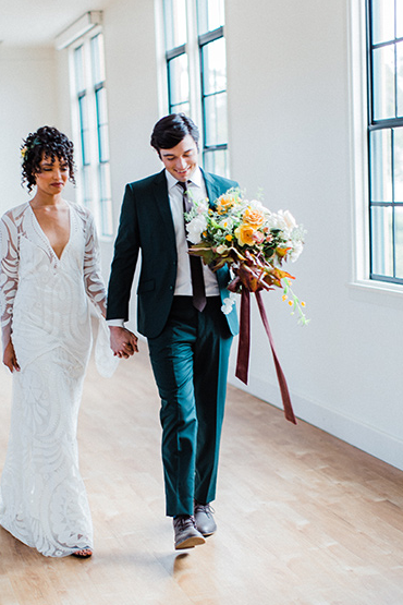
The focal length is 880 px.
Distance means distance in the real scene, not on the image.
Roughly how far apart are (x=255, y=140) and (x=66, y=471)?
3067mm

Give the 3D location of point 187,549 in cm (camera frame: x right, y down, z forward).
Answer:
(-5, 98, 346)

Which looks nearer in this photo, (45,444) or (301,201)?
(45,444)

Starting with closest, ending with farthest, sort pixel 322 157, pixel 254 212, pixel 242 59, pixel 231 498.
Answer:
pixel 254 212
pixel 231 498
pixel 322 157
pixel 242 59

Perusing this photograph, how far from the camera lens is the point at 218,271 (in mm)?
3352

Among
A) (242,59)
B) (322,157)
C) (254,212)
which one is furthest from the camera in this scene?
(242,59)

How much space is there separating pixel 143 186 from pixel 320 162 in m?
1.85

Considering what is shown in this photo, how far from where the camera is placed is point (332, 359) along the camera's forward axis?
5.00 m

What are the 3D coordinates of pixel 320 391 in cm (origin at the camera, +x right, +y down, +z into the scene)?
(70, 52, 516)

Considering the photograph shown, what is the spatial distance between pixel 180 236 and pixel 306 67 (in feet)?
6.94

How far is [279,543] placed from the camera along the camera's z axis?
3.46 metres

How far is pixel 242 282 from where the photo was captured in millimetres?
3252

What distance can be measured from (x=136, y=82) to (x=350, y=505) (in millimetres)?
5592

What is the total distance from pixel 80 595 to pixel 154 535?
61 centimetres

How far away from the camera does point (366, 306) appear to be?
4.60 metres

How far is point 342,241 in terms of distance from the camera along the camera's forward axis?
190 inches

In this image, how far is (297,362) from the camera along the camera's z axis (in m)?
5.44

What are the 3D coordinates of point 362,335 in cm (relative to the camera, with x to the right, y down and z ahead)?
(85, 17, 466)

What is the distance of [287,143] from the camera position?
5.37m

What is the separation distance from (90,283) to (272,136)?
2.35m

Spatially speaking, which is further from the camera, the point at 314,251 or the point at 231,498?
the point at 314,251

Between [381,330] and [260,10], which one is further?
[260,10]

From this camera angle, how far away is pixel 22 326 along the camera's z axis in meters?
3.48
